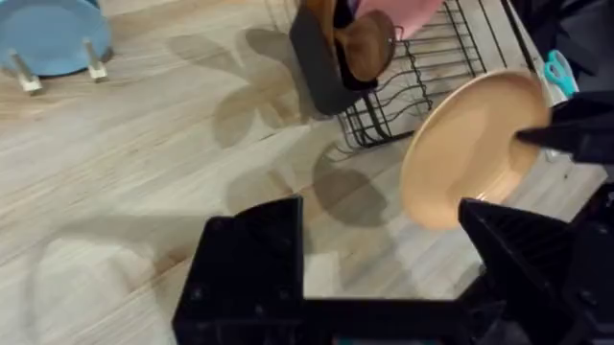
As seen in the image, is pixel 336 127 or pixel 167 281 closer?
pixel 167 281

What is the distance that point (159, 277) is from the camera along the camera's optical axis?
1.349ft

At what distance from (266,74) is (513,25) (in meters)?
0.652

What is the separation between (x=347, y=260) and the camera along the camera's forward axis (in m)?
0.516

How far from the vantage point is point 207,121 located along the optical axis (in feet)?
1.558

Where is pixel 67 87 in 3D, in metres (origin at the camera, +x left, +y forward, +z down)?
(0.282, 0.415, -0.105)

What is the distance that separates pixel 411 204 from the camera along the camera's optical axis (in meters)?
0.349

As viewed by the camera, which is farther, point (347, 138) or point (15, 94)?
point (347, 138)

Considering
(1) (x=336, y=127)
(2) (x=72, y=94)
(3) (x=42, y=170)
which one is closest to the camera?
(3) (x=42, y=170)

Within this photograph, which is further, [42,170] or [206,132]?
[206,132]

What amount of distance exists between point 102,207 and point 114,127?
0.098m

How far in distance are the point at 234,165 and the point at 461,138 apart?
0.284 meters

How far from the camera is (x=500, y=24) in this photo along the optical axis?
0.803 meters

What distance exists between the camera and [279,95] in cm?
52.8

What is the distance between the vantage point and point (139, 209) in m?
0.418

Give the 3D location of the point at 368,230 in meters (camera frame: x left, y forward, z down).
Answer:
(-0.100, 0.542, 0.084)

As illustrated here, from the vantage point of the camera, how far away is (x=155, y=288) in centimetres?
40.7

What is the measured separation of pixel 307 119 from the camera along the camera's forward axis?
0.539m

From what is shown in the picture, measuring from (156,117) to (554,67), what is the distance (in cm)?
81.6

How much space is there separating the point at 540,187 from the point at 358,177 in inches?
17.71

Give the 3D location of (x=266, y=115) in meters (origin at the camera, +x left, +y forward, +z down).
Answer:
(0.056, 0.512, -0.089)

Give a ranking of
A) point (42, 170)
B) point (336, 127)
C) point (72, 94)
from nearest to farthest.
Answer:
point (42, 170), point (72, 94), point (336, 127)

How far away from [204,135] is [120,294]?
0.216m
